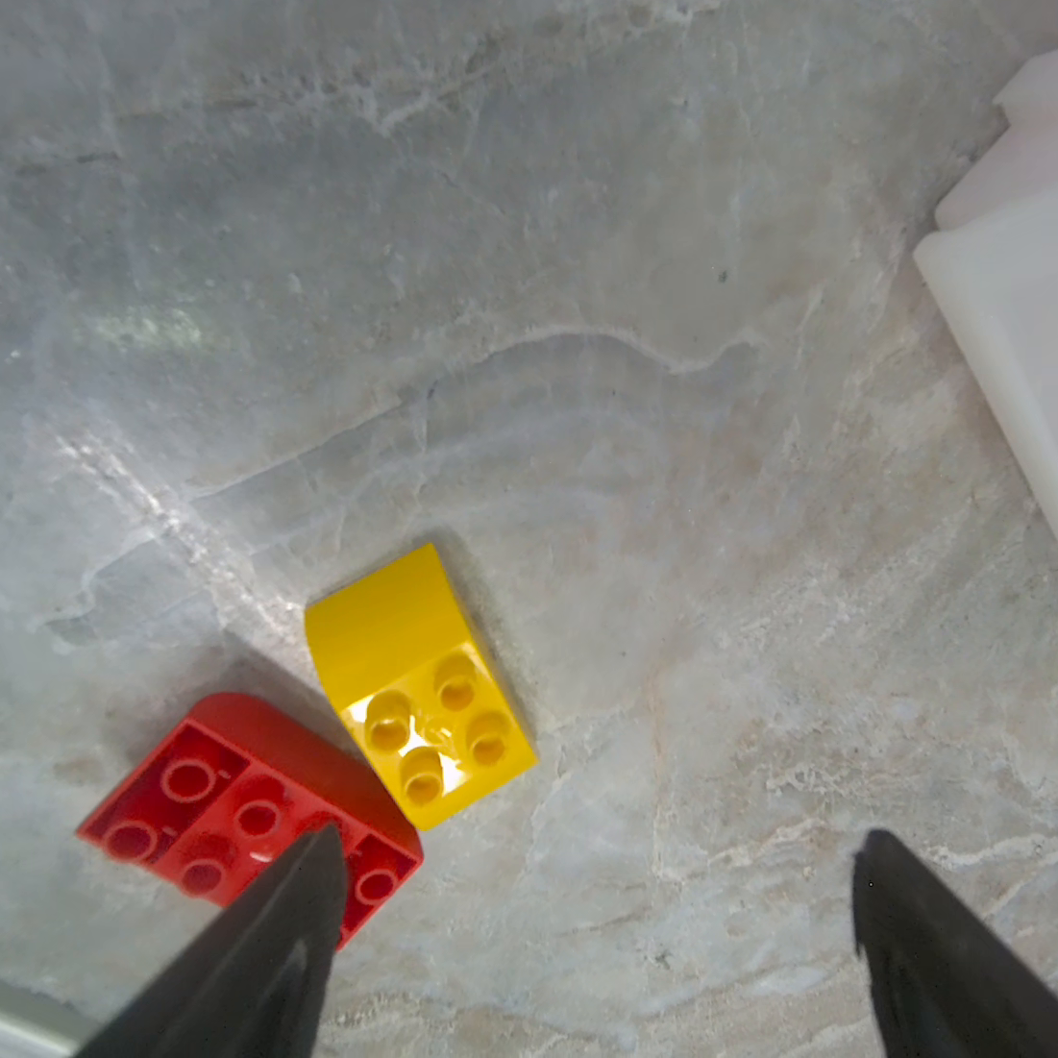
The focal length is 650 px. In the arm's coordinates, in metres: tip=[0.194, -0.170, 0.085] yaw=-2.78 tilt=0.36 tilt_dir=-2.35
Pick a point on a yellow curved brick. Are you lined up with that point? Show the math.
Yellow curved brick: at (417, 683)
Where the gripper would land: (490, 614)
Offset right in the image ≈ -0.019 m
Offset up in the image ≈ -0.003 m
Image right, in the arm's axes = (cos(yaw), sin(yaw)) = (cos(-2.78), sin(-2.78)) = (-0.935, -0.354)
Image up, in the arm's axes = (-sin(yaw), cos(yaw)) = (0.354, -0.935)
Move = offset right · image right + offset up · image up = -0.019 · (-0.935, -0.354) + (-0.003) · (0.354, -0.935) = (0.017, 0.010) m
Goal = tip + move = (0.194, -0.170) + (0.017, 0.010) = (0.211, -0.160) m
Distance to move = √(0.017² + 0.010²) = 0.01972 m
Lined up (within 0.02 m)? 0.01972 < 0.02, so yes
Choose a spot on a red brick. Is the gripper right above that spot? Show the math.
Red brick: at (208, 795)
Where the gripper would land: (490, 614)
Offset right in the image ≈ -0.063 m
Offset up in the image ≈ -0.020 m
Image right, in the arm's axes = (cos(yaw), sin(yaw)) = (cos(-2.78), sin(-2.78)) = (-0.935, -0.354)
Image up, in the arm's axes = (-sin(yaw), cos(yaw)) = (0.354, -0.935)
Move = offset right · image right + offset up · image up = -0.063 · (-0.935, -0.354) + (-0.020) · (0.354, -0.935) = (0.052, 0.041) m
Goal = tip + move = (0.194, -0.170) + (0.052, 0.041) = (0.246, -0.129) m
Distance to move = √(0.052² + 0.041²) = 0.066 m
Lined up (within 0.02 m)? 0.066 ≥ 0.02, so no
